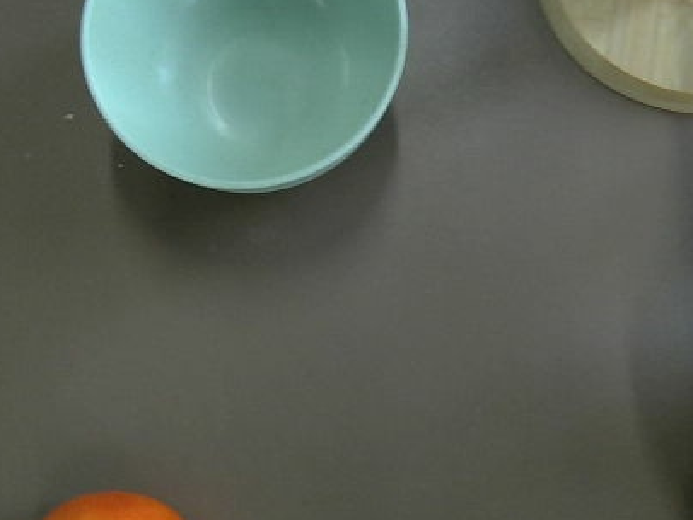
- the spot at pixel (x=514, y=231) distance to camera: 14 inches
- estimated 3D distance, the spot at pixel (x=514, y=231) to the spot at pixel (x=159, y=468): 8 inches
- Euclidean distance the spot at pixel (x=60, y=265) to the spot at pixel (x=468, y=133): 8 inches
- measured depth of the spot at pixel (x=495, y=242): 14 inches
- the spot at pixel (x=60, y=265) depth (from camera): 15 inches
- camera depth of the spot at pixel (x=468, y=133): 15 inches
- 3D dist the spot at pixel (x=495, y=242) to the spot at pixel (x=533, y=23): 4 inches
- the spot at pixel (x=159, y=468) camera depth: 14 inches
